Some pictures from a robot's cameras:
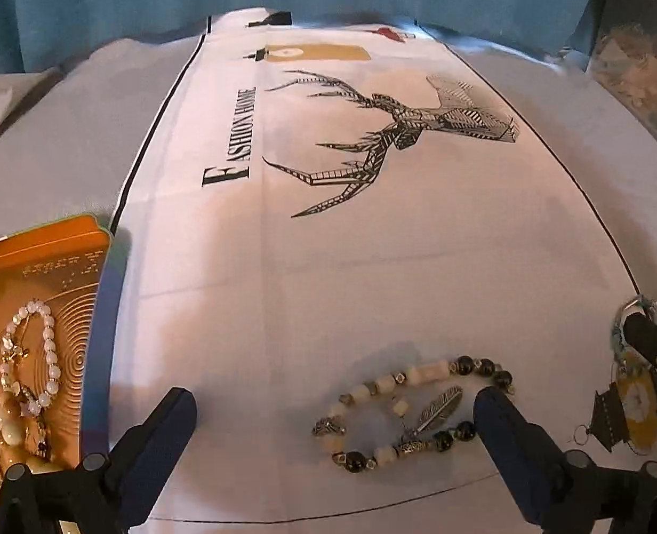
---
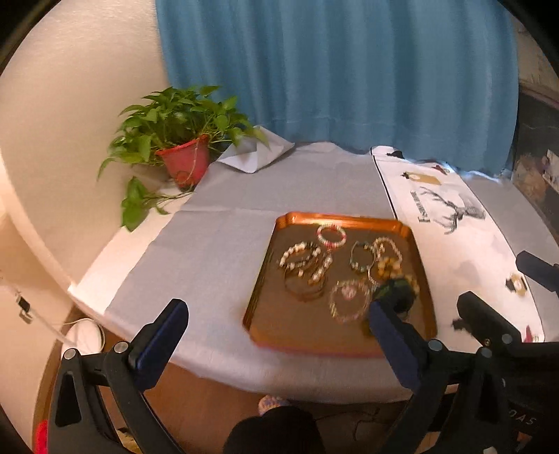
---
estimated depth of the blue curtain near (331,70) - 497 mm.
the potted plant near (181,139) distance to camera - 484 mm.
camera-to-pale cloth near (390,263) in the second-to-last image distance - 146 mm.
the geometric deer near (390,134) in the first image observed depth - 205 mm.
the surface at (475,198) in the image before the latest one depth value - 174 mm.
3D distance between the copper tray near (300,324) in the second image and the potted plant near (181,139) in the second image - 516 mm.
